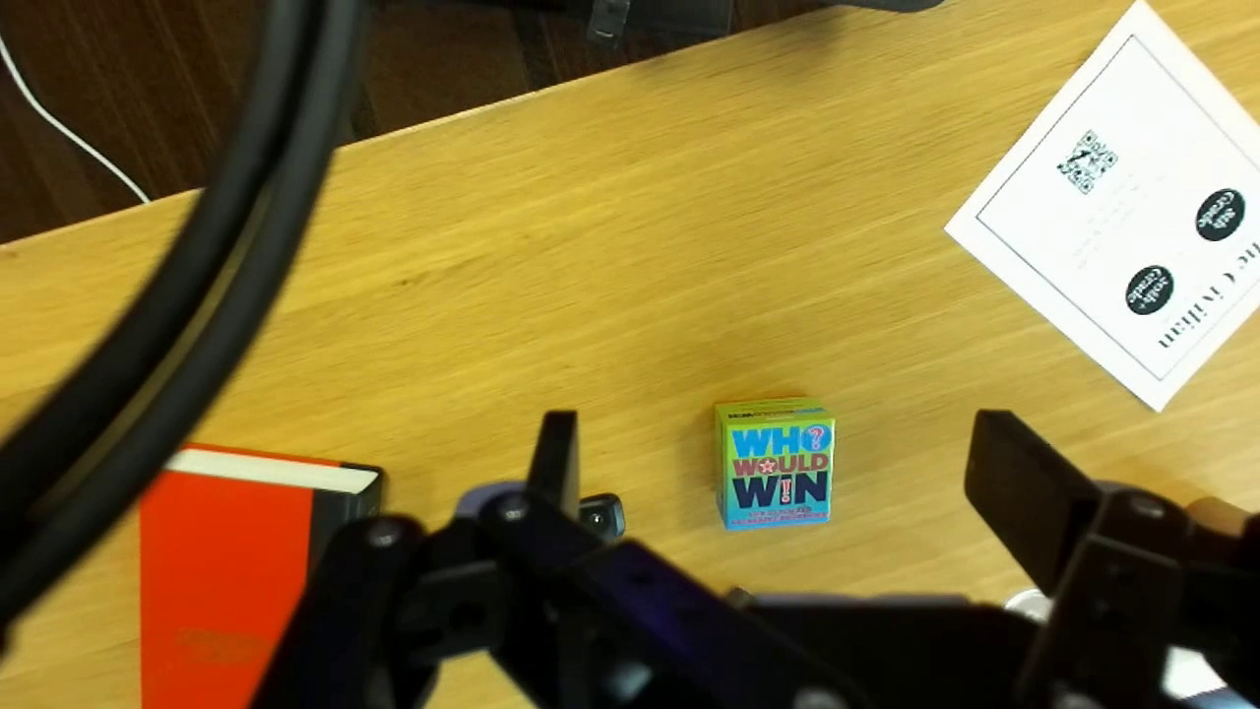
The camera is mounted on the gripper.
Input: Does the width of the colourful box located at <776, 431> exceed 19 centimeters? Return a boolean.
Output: false
